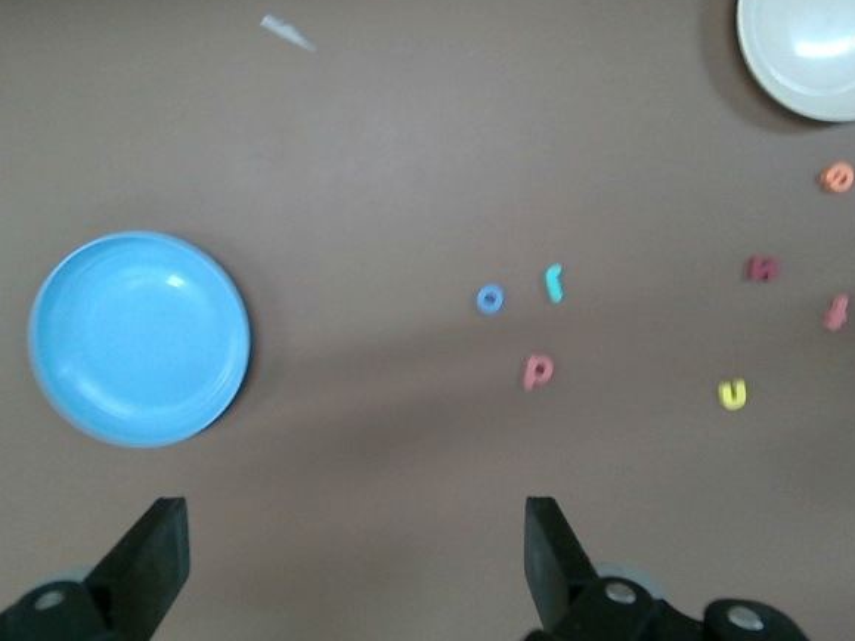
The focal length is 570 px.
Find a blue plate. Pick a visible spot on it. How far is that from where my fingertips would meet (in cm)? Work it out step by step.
Where the fingertips would meet: pixel (358, 509), depth ≈ 16.4 cm
Blue plate: pixel (139, 322), depth ≈ 53.9 cm
Ahead = object depth - fingertip depth = 53.9 - 16.4 = 37.5 cm
Right of the fingertips ≈ -23.0 cm
Down from the fingertips ≈ -3.4 cm
Straight-line distance = sqrt(ahead^2 + right^2 + down^2) = sqrt(37.5^2 + (-23.0)^2 + (-3.4)^2) = 44.1 cm
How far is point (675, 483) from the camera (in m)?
0.577
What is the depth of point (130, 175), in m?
0.529
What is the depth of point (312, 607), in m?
0.576
